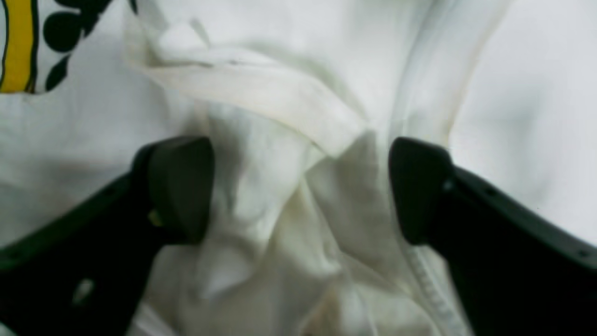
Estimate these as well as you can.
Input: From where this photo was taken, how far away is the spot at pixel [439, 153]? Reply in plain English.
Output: Looking through the camera, the spot at pixel [439, 153] is about 7.0 cm away.
